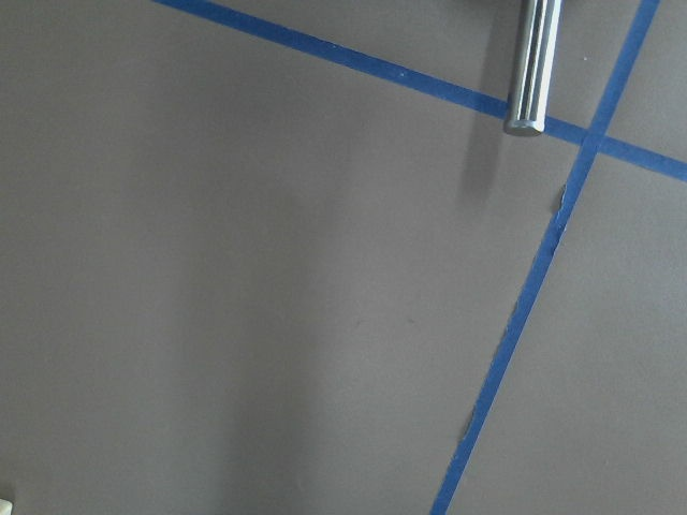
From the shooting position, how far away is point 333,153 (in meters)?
0.297

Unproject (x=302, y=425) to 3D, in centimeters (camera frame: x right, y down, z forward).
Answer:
(-2.8, 11.1, 32.5)

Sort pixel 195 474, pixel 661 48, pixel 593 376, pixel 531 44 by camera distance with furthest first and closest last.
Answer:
pixel 195 474, pixel 593 376, pixel 661 48, pixel 531 44

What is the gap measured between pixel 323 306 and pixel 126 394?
145mm

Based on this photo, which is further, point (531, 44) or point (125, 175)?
point (125, 175)

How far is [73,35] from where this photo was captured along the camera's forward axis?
0.965 feet

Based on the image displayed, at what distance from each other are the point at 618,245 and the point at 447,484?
0.613ft

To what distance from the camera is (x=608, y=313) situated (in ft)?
0.996

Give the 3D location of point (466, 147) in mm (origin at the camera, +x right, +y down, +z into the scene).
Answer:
(72, -64, 292)

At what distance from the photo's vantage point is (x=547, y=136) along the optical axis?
0.289m

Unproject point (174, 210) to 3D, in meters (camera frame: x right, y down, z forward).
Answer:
(-0.105, -0.028, 0.307)

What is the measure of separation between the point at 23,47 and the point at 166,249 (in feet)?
0.483

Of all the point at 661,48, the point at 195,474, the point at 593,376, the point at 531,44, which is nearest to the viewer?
the point at 531,44

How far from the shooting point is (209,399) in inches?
12.81

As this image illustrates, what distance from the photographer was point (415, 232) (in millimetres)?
302

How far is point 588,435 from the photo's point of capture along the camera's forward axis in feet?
1.038

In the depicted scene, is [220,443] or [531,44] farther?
[220,443]

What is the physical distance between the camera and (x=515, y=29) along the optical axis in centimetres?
28.1

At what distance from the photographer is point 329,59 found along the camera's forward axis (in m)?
0.288

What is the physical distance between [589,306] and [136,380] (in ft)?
0.957

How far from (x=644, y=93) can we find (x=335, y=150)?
7.09 inches

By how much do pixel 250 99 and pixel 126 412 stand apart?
219 millimetres
